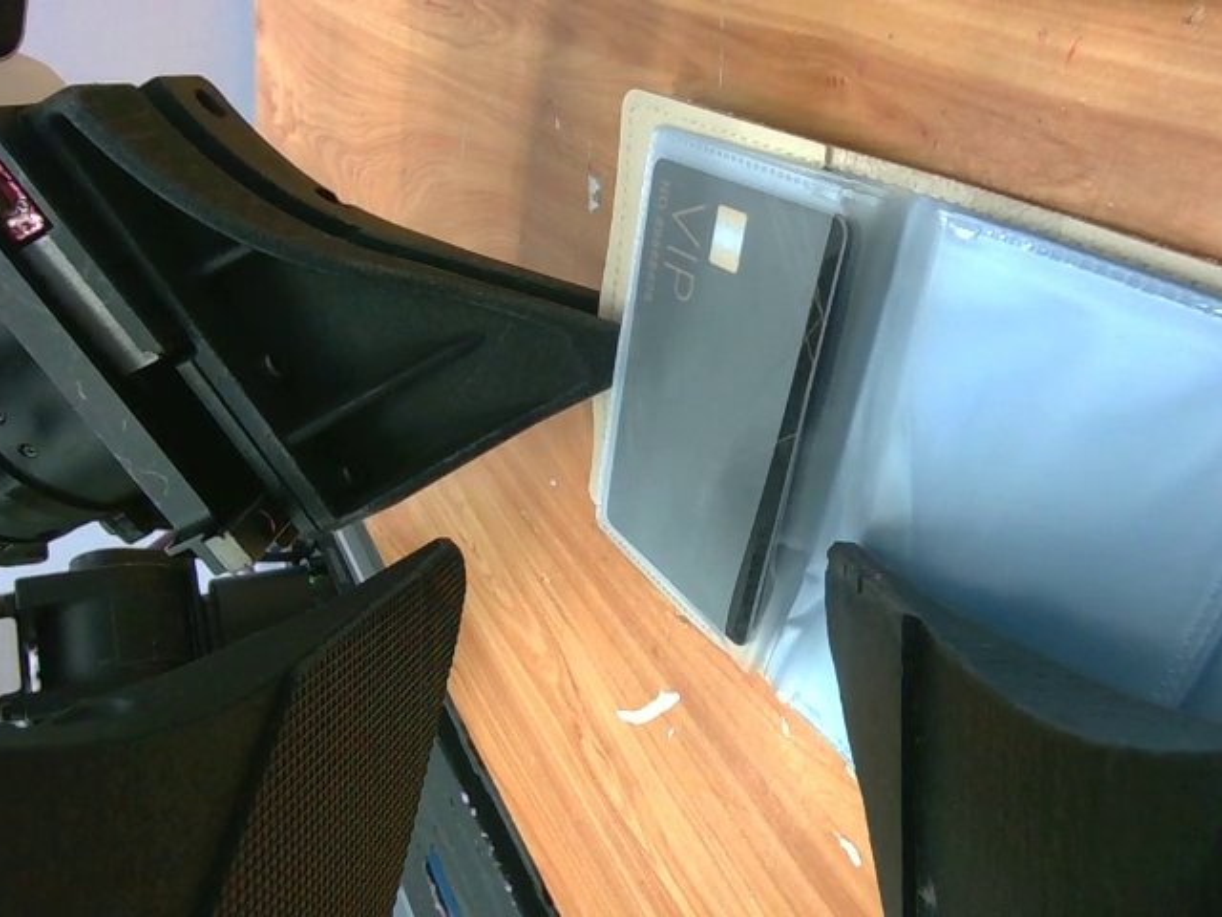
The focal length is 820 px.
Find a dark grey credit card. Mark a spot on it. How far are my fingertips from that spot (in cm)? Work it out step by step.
Where the fingertips would meet: at (646, 562), depth ≈ 14.9 cm
Dark grey credit card: at (739, 258), depth ≈ 14.9 cm
Ahead = object depth − fingertip depth = 14.9 − 14.9 = 0.0 cm
Right of the fingertips ≈ 1.7 cm
Down from the fingertips ≈ -5.5 cm
Straight-line distance = √(ahead² + right² + down²) = √(0.0² + 1.7² + (-5.5)²) = 5.8 cm
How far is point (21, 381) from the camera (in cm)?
17.8
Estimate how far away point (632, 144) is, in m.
0.188
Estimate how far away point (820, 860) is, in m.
0.168
